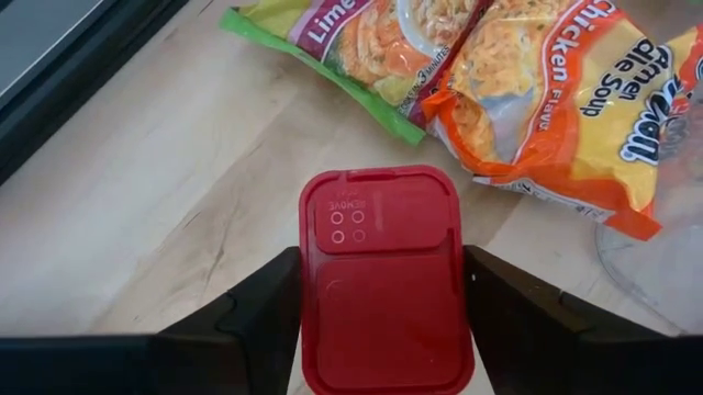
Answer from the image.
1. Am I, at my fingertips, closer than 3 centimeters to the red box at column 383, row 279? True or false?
True.
